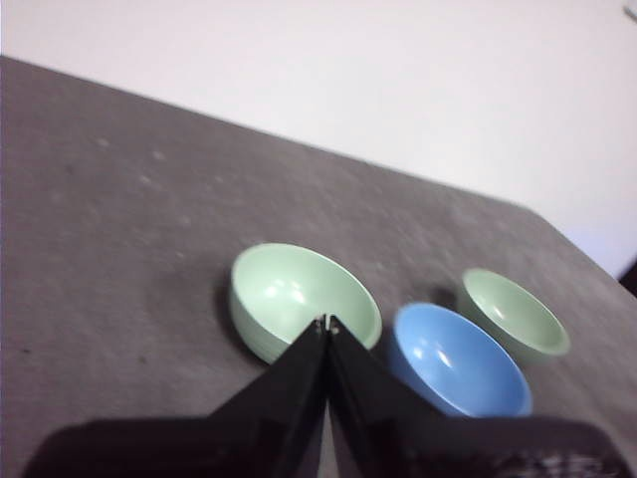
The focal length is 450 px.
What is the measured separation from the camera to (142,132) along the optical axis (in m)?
0.61

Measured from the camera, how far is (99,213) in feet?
1.45

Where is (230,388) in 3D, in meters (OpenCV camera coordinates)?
(-0.073, 0.114, 0.345)

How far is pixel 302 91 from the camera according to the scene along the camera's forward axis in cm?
79.6

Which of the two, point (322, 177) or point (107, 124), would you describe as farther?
point (322, 177)

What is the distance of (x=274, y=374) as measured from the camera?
0.09m

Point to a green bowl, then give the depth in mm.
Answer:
(299,299), 445 mm

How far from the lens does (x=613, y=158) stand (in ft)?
3.75

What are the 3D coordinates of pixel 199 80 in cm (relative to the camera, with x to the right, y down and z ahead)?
(-20.3, -25.7, 73.0)

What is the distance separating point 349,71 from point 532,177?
57.0 cm

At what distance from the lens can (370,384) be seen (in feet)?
0.29

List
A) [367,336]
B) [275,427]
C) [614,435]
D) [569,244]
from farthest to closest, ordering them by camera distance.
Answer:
[569,244] → [614,435] → [367,336] → [275,427]

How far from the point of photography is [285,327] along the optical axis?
418mm

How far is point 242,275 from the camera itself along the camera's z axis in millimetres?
387

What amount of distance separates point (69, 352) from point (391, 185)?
668 mm

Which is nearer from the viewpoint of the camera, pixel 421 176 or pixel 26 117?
pixel 26 117

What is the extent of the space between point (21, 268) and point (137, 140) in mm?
284

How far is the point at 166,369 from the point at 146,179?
0.885 feet
